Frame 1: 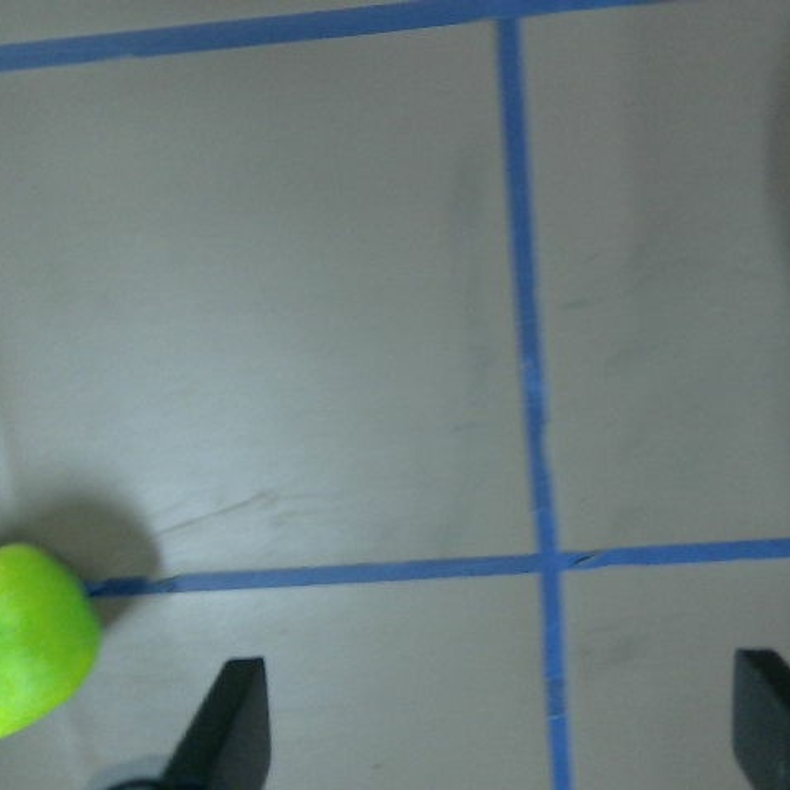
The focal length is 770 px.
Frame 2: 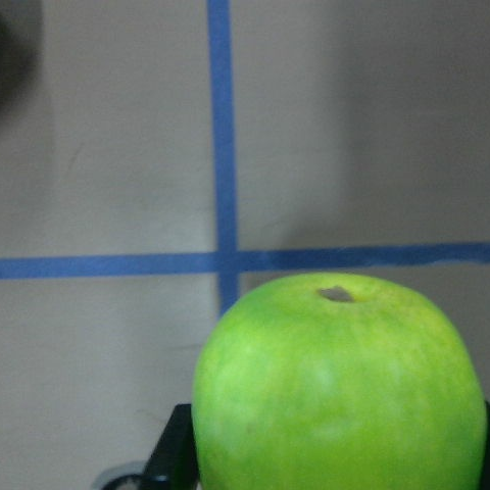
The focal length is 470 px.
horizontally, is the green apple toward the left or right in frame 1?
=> Left
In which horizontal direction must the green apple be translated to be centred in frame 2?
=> Left
